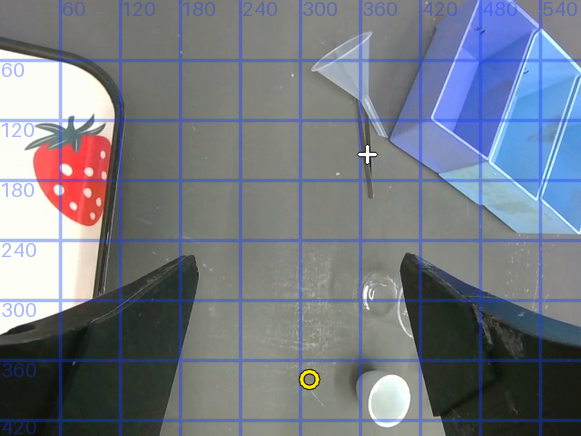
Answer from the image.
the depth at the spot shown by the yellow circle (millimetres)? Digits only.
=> 334
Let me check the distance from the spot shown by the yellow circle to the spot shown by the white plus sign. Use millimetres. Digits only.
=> 231
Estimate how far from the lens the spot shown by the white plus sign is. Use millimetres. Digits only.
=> 372
